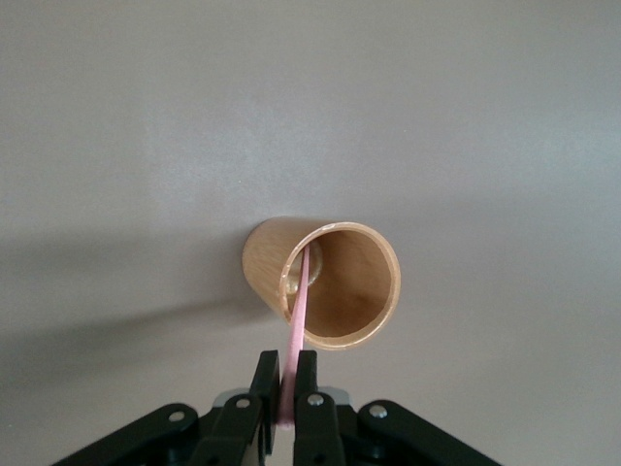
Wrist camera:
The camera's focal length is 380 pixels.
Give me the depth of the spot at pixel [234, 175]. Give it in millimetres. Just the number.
313
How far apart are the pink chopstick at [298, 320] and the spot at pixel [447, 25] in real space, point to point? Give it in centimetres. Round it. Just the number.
34
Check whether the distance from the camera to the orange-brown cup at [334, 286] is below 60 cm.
yes
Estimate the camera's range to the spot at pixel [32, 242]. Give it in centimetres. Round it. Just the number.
27
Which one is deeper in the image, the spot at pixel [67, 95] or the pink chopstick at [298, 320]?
spot at pixel [67, 95]
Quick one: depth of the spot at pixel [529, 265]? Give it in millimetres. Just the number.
441
